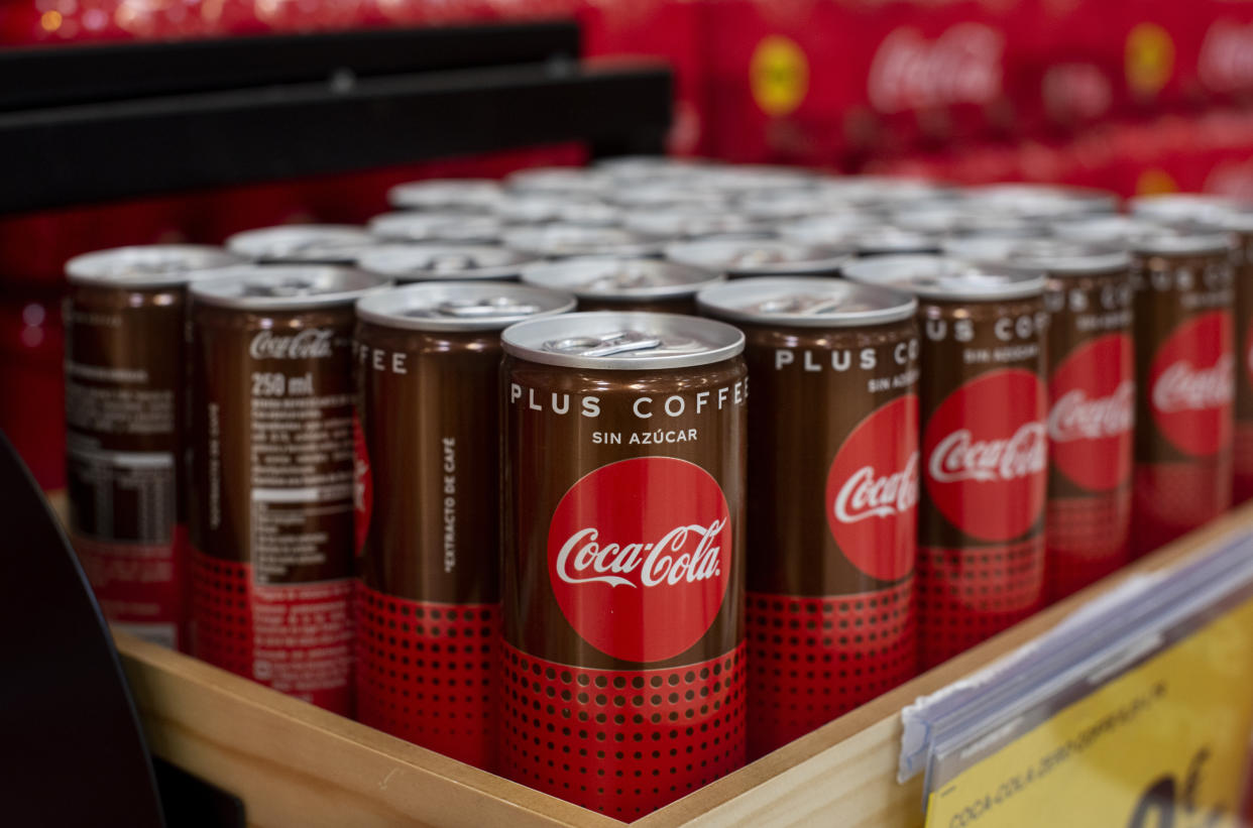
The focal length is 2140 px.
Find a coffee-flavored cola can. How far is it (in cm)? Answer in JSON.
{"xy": [621, 557], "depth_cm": 45.9}
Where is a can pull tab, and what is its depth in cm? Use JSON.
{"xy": [605, 343], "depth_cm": 49.2}
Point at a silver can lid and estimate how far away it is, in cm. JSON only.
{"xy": [624, 341], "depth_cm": 49.3}
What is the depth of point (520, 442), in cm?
46.6
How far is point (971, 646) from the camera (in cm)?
56.0
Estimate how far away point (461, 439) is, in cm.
49.1
